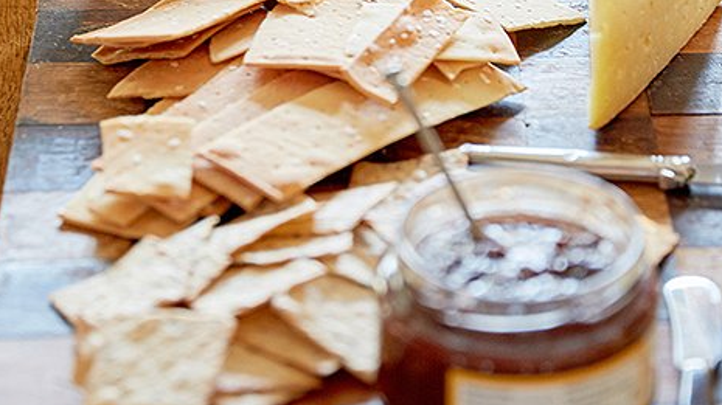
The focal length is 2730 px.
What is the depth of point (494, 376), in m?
0.796
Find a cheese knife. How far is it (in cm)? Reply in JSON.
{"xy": [629, 166], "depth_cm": 94.3}
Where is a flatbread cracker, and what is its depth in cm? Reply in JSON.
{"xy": [343, 128], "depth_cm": 95.4}
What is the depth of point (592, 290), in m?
0.798
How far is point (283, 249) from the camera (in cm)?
89.1
